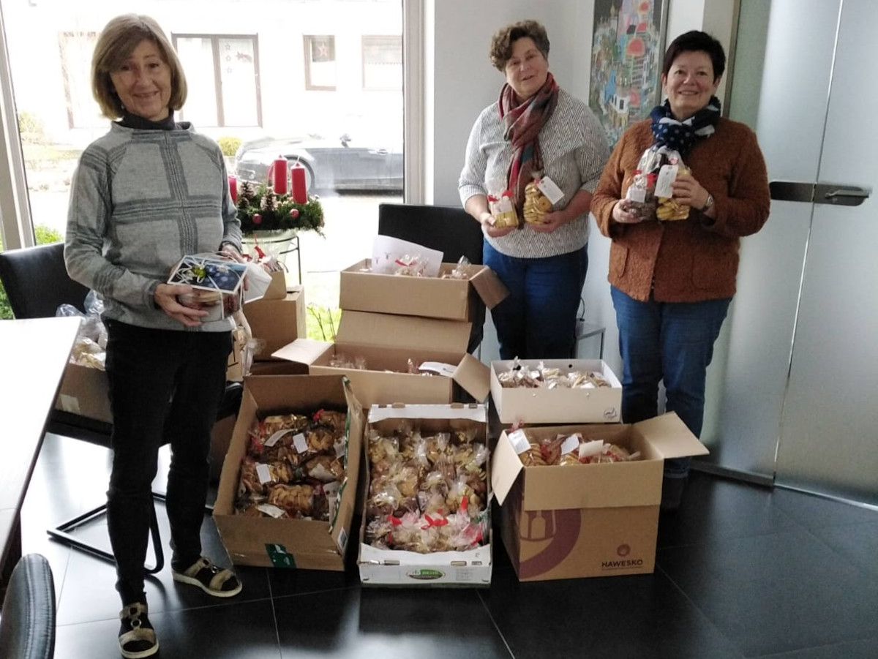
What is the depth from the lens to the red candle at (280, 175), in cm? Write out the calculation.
Opposite edges: (279, 156), (279, 194)
Real size parallel to the image plane ≈ 15.0 cm
Size in the image = 194 − 156 = 38 px
Focal length ≈ 730 px
Distance from the camera = focal length × real size ÷ size in the image = 730 × 15.0 ÷ 38 = 288.2 cm
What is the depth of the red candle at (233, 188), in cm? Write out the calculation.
Opposite edges: (232, 176), (235, 204)
Real size parallel to the image plane ≈ 10.5 cm
Size in the image = √((235 − 232)² + (204 − 176)²) = 28 px
Distance from the camera = focal length × real size ÷ size in the image = 730 × 10.5 ÷ 28 = 273.8 cm
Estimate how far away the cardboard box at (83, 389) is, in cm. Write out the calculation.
Opposite edges: (56, 400), (111, 415)
Real size parallel to the image plane ≈ 15.7 cm
Size in the image = √((111 − 56)² + (415 − 400)²) = 57 px
Distance from the camera = focal length × real size ÷ size in the image = 730 × 15.7 ÷ 57 = 201.1 cm
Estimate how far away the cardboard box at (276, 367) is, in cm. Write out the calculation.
Opposite edges: (251, 368), (308, 367)
Real size parallel to the image plane ≈ 19.9 cm
Size in the image = √((308 − 251)² + (368 − 367)²) = 57 px
Distance from the camera = focal length × real size ÷ size in the image = 730 × 19.9 ÷ 57 = 254.9 cm
